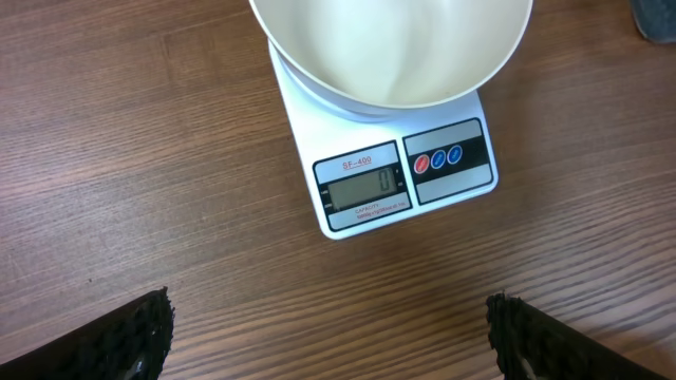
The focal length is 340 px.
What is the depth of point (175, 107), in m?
0.268
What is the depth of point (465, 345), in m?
0.286
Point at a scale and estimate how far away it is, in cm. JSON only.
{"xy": [395, 167], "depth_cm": 26.6}
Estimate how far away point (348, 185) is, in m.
0.260
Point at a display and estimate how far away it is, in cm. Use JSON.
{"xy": [372, 185], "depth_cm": 26.4}
